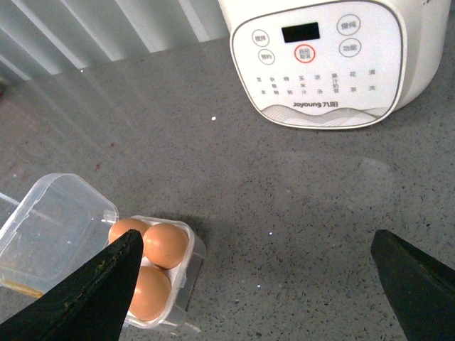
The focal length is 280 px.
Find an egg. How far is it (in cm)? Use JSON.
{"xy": [165, 239], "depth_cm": 25.9}
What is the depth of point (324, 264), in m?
0.24
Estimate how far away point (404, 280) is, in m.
0.08
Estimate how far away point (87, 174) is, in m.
0.47
